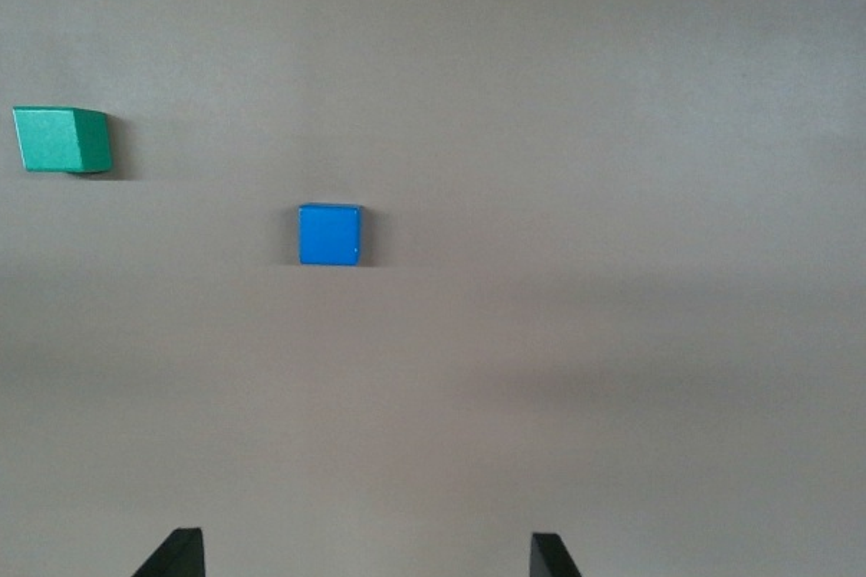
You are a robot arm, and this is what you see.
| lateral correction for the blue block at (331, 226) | left 0.054 m |
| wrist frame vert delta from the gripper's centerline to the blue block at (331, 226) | up 0.122 m |
